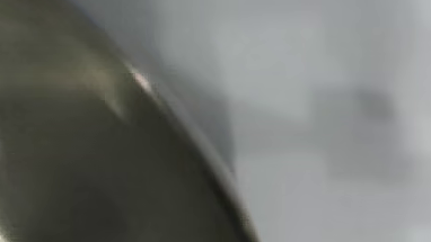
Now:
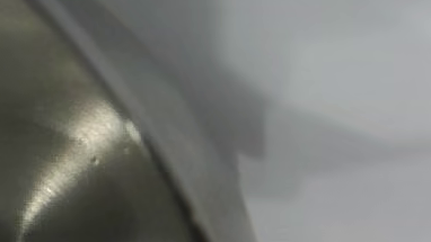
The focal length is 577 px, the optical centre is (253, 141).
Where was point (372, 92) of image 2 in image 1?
[294, 109]
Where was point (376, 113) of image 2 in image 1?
[296, 126]
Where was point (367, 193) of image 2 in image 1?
[288, 194]
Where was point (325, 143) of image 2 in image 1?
[254, 151]
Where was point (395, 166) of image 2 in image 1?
[311, 171]
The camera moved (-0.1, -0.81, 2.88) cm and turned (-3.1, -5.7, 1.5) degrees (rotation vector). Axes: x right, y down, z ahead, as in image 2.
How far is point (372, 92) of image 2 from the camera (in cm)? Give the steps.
Match in image 1: (294, 109)
Lens distortion: small
Corrected for the turn = (294, 109) rotated by (3.1, 5.7, -1.5) degrees = (351, 75)
Shift in x = 351 − 372 = -21 px
Pixels from centre = 351 − 253 = 98 px
Depth = (focal length × move right − pixels from centre × move ahead) / shift = (577 × (-0.1) − 98 × 2.88) / (-21) = (-57.7 − 282.24) / (-21) = -339.94 / (-21) = 16.2 cm
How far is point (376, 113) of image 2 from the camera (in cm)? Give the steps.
Match in image 1: (296, 126)
Lens distortion: small
Corrected for the turn = (296, 126) rotated by (3.1, 5.7, -1.5) degrees = (354, 92)
Shift in x = 354 − 376 = -22 px
Pixels from centre = 354 − 253 = 101 px
Depth = (focal length × move right − pixels from centre × move ahead) / shift = (577 × (-0.1) − 101 × 2.88) / (-22) = (-57.7 − 290.88) / (-22) = -348.58 / (-22) = 15.8 cm
